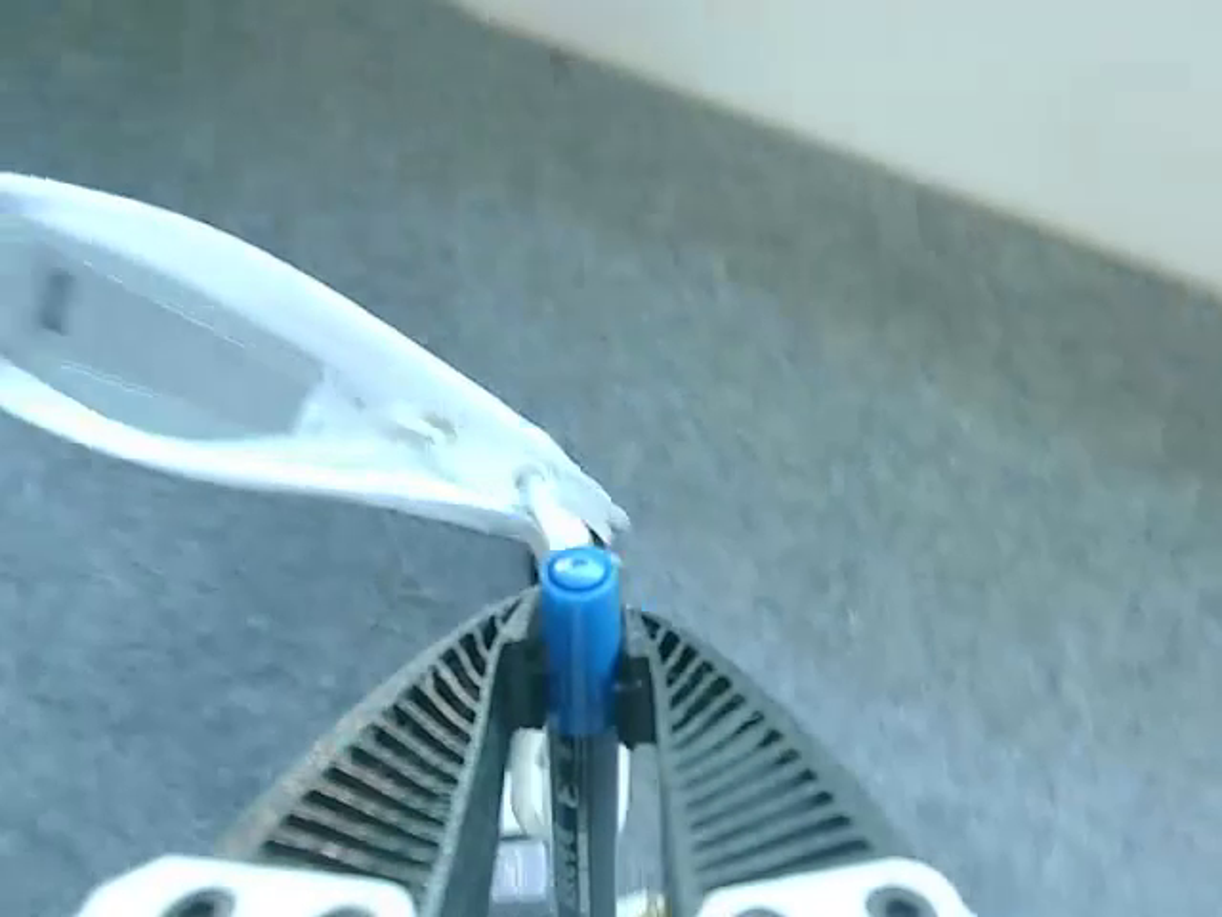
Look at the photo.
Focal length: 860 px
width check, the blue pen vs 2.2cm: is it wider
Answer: no
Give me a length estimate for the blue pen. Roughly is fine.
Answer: 3cm
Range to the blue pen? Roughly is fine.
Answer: 12cm
